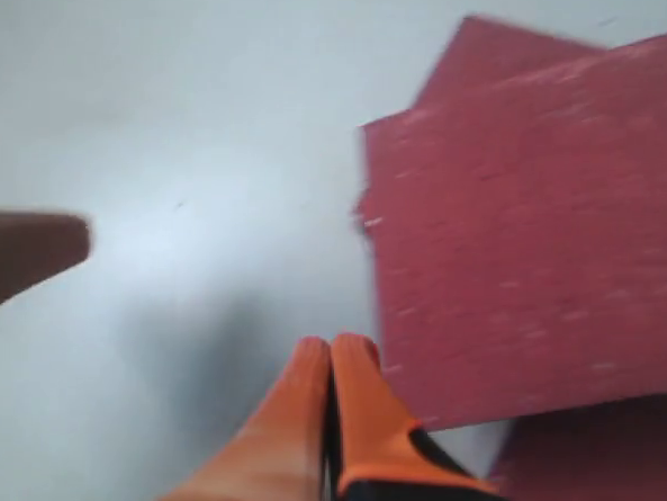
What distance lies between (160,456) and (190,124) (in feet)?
0.680

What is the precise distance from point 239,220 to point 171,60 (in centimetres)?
13.8

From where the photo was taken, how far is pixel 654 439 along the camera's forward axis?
20.8cm

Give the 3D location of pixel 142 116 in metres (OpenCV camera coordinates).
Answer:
(-0.133, -0.094, 0.386)

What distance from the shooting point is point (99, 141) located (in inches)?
15.44

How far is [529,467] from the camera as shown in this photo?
21.9 cm

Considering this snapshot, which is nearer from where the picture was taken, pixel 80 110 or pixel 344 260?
pixel 344 260

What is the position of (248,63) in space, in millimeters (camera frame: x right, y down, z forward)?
(-57, -126, 369)

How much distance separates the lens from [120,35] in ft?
1.350

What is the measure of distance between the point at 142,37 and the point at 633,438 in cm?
39.0

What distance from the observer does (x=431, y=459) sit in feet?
0.242

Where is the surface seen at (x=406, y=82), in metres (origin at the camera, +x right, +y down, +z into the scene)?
(0.044, -0.100, 0.327)

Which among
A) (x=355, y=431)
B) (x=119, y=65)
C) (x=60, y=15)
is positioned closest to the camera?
(x=355, y=431)

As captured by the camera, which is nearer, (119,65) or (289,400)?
(289,400)

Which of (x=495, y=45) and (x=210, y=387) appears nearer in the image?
(x=495, y=45)

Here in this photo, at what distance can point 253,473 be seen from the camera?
6.9cm

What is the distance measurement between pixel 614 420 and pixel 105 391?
276 mm

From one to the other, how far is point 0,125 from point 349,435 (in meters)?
0.450

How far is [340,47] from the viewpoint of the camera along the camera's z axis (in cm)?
34.8

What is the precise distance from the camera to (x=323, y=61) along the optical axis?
350 mm

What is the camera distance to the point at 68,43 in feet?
1.402

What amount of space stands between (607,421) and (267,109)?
0.841 ft

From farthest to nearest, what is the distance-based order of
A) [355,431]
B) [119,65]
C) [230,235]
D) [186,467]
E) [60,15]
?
[60,15]
[119,65]
[230,235]
[186,467]
[355,431]
